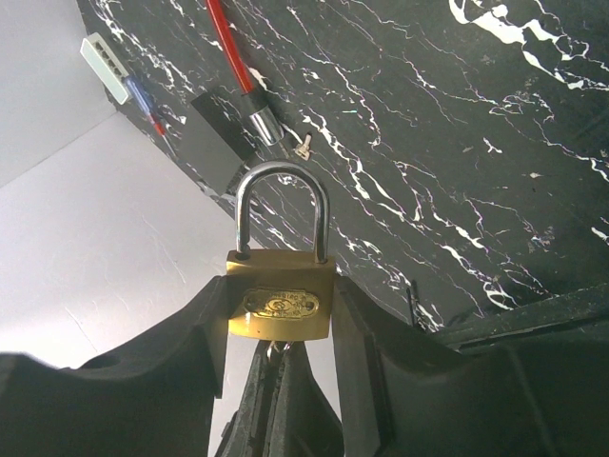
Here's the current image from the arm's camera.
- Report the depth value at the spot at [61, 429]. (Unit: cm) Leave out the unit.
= 3.8
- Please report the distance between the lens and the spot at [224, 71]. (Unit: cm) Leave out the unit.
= 46.5
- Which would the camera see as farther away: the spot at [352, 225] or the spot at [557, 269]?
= spot at [352, 225]
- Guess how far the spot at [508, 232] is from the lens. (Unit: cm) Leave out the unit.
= 34.2
